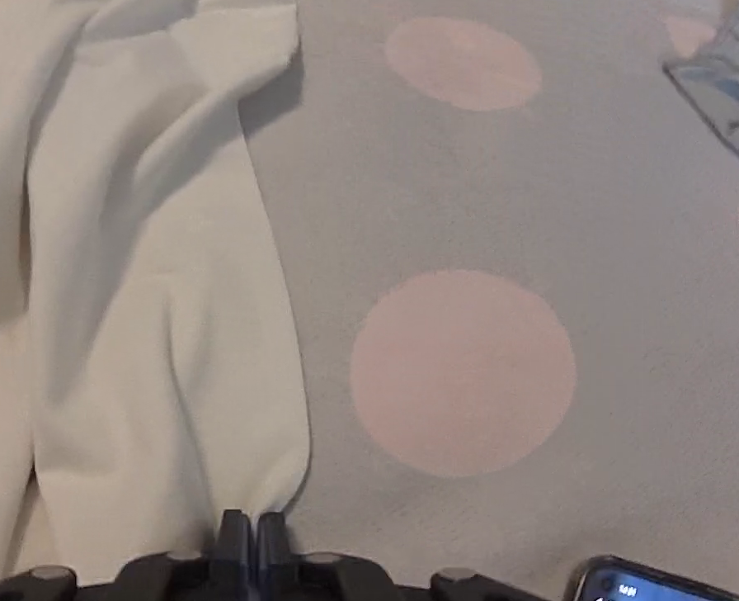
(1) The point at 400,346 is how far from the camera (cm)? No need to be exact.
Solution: 19 centimetres
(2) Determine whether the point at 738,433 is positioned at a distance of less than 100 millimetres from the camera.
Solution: No
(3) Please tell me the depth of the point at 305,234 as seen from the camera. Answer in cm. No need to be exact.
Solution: 21 centimetres
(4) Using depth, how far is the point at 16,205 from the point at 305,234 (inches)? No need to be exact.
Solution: 4 inches
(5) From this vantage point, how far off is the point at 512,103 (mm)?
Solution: 253 millimetres
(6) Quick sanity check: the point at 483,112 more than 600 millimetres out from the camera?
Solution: No
